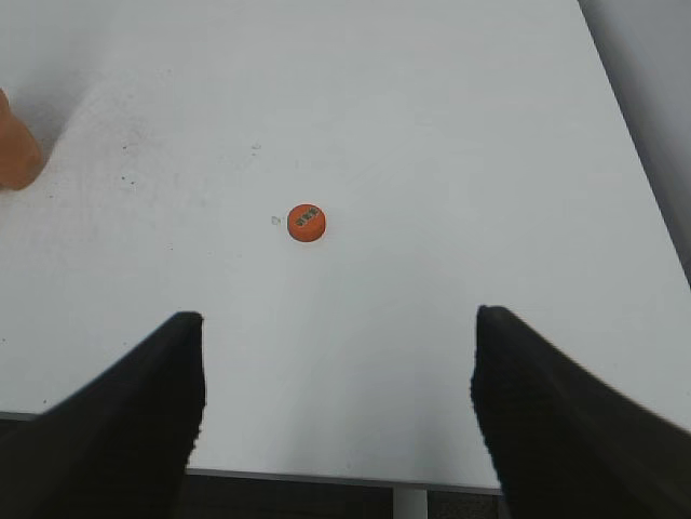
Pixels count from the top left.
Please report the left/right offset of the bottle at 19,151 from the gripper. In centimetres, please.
23.8 centimetres left
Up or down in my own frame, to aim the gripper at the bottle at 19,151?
down
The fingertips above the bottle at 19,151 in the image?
no
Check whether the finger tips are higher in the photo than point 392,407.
yes
